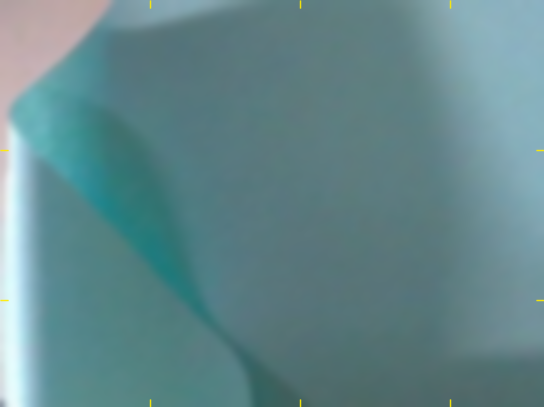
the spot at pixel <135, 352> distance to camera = 10.1 cm
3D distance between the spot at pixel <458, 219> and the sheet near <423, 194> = 0.6 cm
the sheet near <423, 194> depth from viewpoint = 9.7 cm
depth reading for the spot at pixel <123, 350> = 10.2 cm
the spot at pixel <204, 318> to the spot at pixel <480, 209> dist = 4.2 cm
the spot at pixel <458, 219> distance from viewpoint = 9.4 cm
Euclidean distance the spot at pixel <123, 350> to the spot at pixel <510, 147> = 6.3 cm
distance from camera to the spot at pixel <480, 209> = 9.3 cm
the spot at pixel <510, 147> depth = 9.4 cm
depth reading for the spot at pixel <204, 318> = 10.2 cm
